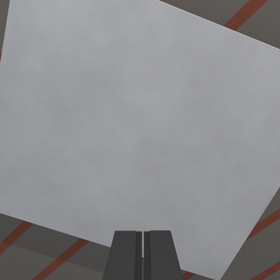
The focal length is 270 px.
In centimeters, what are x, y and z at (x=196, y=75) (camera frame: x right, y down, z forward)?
(4.3, -4.9, 20.3)

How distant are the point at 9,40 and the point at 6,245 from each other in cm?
23.6

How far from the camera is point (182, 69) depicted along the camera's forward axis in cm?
20.2

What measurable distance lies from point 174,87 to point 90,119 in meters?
0.07

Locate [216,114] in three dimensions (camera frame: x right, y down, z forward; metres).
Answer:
(0.061, -0.021, 0.213)

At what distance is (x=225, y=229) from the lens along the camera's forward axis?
0.25m

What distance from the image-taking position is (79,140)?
228 millimetres

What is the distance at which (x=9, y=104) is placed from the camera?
22.0 cm

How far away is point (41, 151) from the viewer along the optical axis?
0.768 feet

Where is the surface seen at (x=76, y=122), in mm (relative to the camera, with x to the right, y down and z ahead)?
(-52, -15, 222)

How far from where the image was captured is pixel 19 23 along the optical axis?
197 mm

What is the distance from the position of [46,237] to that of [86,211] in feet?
0.30

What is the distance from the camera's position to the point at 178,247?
0.866 ft

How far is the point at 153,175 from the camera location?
0.775ft

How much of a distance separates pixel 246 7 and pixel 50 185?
0.23 m

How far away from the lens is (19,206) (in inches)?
10.09

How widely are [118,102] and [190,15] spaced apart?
82 millimetres
